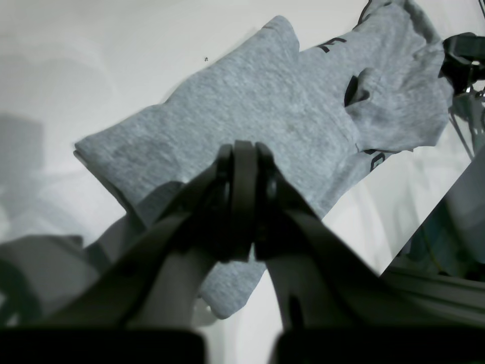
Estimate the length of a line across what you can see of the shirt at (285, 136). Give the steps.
Physical size ~ 19.1 cm
Opposite edges: (232, 51), (330, 208)
Size in pixels = sqrt((330 - 232)**2 + (208 - 51)**2) = 185 px
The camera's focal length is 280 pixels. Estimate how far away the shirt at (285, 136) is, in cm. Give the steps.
Depth = focal length * physical size / size in pixels = 280 * 19.1 / 185 = 28.9 cm
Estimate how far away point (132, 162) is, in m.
0.210
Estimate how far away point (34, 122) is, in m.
0.185
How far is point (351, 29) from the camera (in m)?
0.361
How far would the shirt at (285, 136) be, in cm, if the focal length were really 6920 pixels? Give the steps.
Depth = focal length * physical size / size in pixels = 6920 * 19.1 / 185 = 714.4 cm
